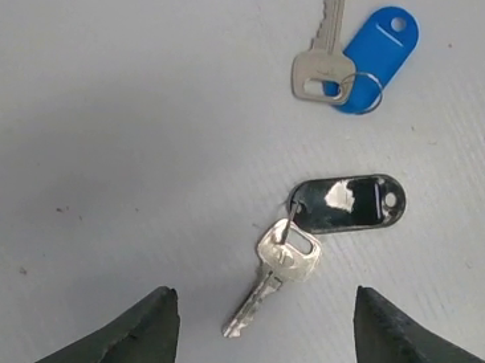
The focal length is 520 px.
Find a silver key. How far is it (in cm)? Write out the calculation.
Pixel: (284, 262)
Edges: (231, 337), (303, 230)
Span in pixels = √((303 - 231)² + (337 - 230)²) = 129 px
Actual span ≈ 5.1 cm
Depth = focal length · actual span / span in pixels = 520 · 5.1 / 129 = 20.6 cm
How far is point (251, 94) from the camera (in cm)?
20.5
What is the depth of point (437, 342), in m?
0.101
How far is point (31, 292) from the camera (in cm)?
19.7
